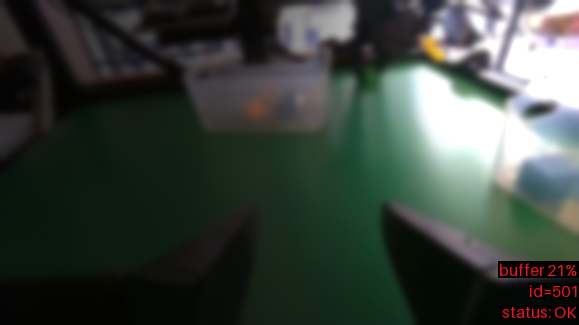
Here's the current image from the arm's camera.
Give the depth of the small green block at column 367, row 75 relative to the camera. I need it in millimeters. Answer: 545
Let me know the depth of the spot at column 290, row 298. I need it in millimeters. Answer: 213
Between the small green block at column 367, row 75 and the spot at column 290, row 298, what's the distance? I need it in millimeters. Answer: 442
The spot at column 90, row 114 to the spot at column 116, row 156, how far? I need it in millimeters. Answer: 195
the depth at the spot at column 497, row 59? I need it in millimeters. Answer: 2828
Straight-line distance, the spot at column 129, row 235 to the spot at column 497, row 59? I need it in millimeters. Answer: 3475
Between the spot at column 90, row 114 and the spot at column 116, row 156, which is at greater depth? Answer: spot at column 90, row 114
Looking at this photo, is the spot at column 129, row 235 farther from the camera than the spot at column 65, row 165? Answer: no
